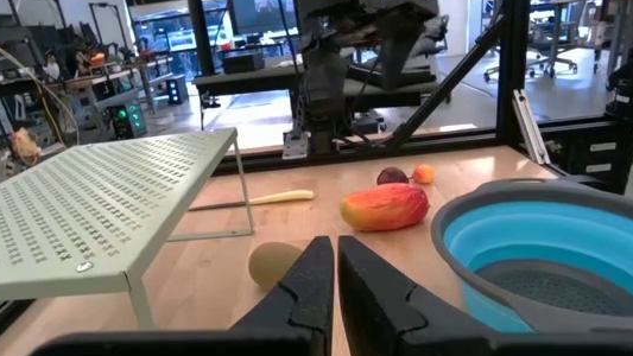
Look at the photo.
How much farther away does the surface at (67,113) sit than the surface at (225,131)? Answer in cm. 329 cm
How much farther away does the surface at (454,160) sit than the surface at (70,202)? Answer in cm. 42 cm
How much farther away does the surface at (242,82) sit than the surface at (616,291)? Answer in cm. 90 cm
